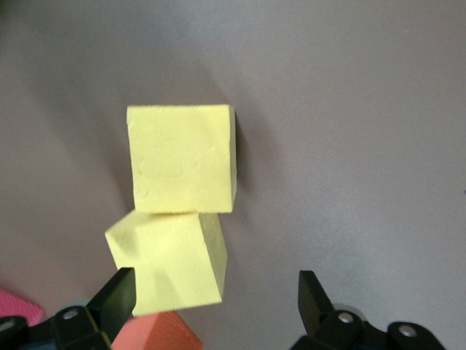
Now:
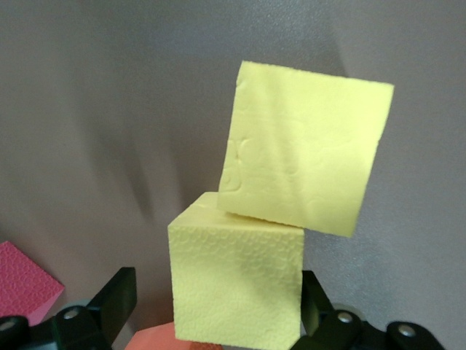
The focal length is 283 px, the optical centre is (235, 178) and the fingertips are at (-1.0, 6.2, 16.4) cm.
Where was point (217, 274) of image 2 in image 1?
[149, 259]
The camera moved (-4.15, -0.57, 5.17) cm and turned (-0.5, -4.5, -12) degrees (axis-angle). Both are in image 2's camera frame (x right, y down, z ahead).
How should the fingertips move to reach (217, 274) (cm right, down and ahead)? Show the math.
Same point in image 1: (149, 259)
Lens distortion: small
With the camera's turn undone = (149, 259) rotated by (0.5, 4.5, 12) degrees = (159, 238)
Disparity in x = 159 - 217 = -58 px
Pixels from centre = 159 - 235 = -76 px
Depth = (focal length * move right - pixels from centre * move ahead) / disparity = (283 * (-4.15) - (-76) * 5.17) / (-58) = (-1174.45 - (-392.92)) / (-58) = -781.53 / (-58) = 13.5 cm
Right of the camera = (x - centre x) * depth / focal length = (217 - 235) * 13.5 / 283 = -0.9 cm
Down from the camera = (y - centre y) * depth / focal length = (274 - 178) * 13.5 / 283 = 4.6 cm
From the fingertips = (right, down, depth) - fingertips = (-0.9, 4.6, 13.5) - (-1.0, 6.2, 16.4) = (0.1, -1.6, -2.9) cm
Between the fingers? no
